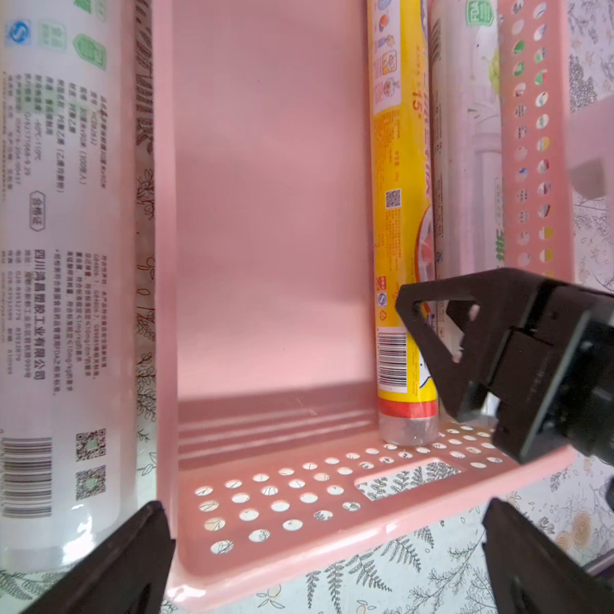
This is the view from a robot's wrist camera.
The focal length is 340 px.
To aim the arm at the outer white roll seen at (x=60, y=266), jog it 4 inches to the left and 2 inches up.
The depth of the outer white roll seen at (x=60, y=266) is 5 inches.
